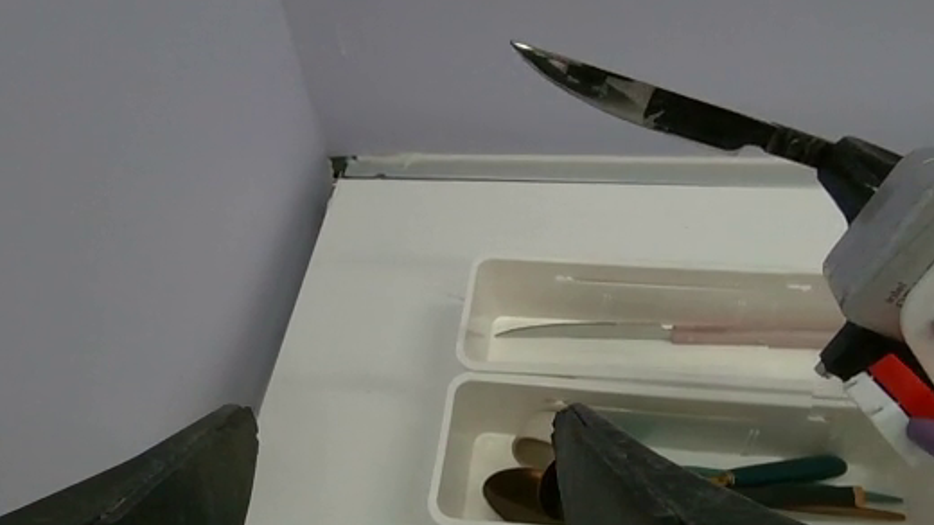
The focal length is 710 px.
Query: How far must I push the gripper forward so the fingertips line up with the teal handle seen at (816, 468) in meters? Round it.
Result: 0.11 m
Query: how much left or right till im lined up with the teal handle seen at (816, 468)
[meters] Round it.
Result: Right: 0.23 m
